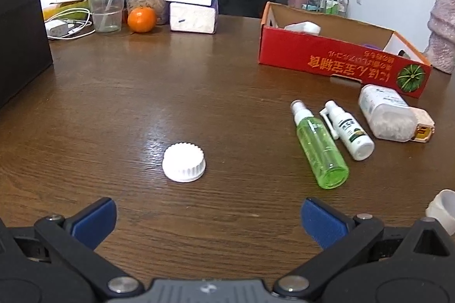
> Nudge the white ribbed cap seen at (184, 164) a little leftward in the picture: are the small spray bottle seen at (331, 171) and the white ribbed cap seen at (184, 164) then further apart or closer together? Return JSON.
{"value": "further apart"}
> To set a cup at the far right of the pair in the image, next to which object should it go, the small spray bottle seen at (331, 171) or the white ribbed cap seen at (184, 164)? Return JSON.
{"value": "the small spray bottle"}
